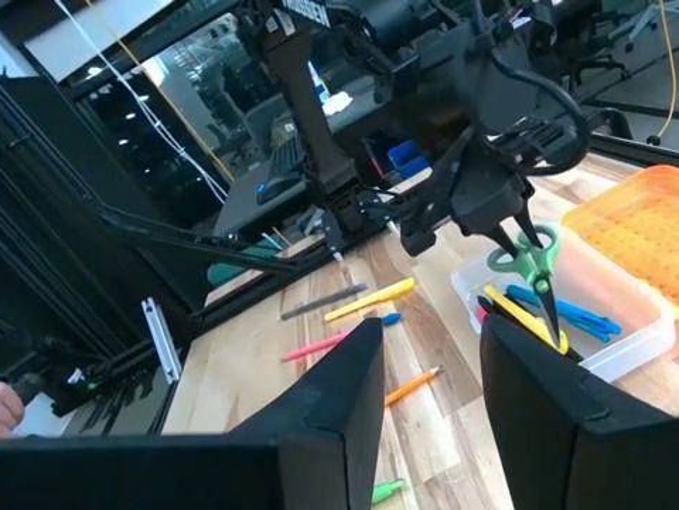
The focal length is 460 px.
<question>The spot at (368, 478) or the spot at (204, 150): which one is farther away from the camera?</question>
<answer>The spot at (204, 150)</answer>
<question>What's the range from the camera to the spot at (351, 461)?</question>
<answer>Approximately 62 mm</answer>
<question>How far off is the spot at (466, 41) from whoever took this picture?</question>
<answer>Approximately 297 mm</answer>
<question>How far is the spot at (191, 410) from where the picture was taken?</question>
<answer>Approximately 641 mm</answer>
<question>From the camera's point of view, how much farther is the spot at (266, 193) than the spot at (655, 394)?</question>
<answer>Approximately 835 mm</answer>
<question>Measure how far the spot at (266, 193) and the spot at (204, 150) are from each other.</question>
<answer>Approximately 2595 mm</answer>
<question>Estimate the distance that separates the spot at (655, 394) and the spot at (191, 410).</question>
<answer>Approximately 553 mm</answer>
